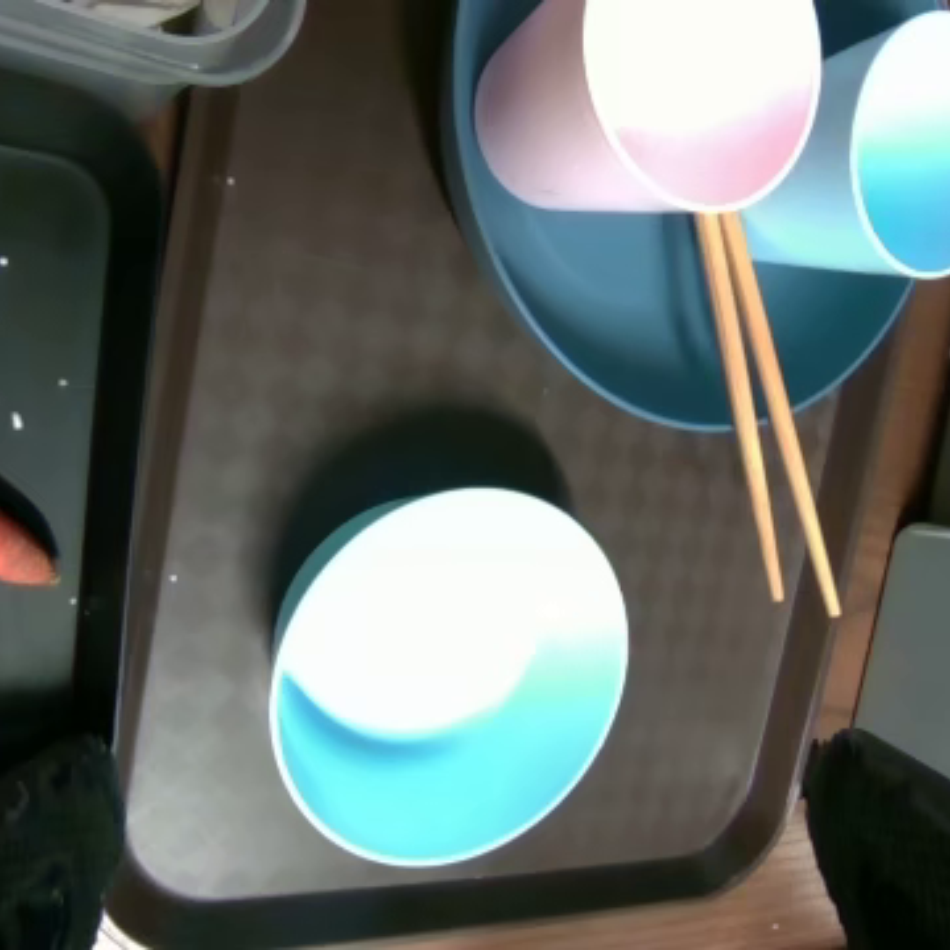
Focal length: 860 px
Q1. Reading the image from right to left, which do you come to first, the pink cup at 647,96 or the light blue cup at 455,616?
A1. the pink cup

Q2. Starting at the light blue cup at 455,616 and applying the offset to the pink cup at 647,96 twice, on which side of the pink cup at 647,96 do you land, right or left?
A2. right

